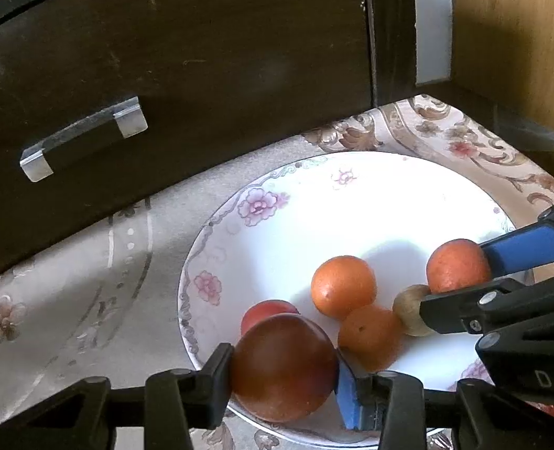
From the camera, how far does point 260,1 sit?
0.238 metres

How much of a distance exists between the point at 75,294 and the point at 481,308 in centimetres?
25.2

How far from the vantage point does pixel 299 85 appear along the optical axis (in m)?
0.287

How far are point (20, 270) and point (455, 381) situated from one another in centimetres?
31.1

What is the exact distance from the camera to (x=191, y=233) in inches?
10.60

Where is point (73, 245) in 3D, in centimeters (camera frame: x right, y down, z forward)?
(-15.7, 1.3, 27.3)

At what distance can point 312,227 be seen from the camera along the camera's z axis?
0.246 metres

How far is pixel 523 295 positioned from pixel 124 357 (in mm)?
209

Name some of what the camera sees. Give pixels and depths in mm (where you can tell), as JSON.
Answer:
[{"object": "small brownish fruit", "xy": [413, 311], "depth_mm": 169}, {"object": "metal-ended handle", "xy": [85, 141], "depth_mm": 230}, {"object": "white floral-rimmed plate", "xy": [281, 213], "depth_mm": 250}, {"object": "small red tomato", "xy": [268, 313]}, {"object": "orange", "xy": [457, 266], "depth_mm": 154}, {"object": "large dark red tomato", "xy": [284, 365], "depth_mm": 124}]

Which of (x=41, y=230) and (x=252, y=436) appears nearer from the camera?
(x=252, y=436)

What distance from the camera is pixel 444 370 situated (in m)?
0.161

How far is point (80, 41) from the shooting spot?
0.206m

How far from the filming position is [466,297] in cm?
13.2

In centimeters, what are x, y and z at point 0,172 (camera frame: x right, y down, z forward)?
(-19.6, -4.3, 22.6)

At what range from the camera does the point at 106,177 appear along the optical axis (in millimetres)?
266

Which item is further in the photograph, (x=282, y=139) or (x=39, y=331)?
(x=282, y=139)

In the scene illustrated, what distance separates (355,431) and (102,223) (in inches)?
9.23

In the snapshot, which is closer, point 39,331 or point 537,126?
point 39,331
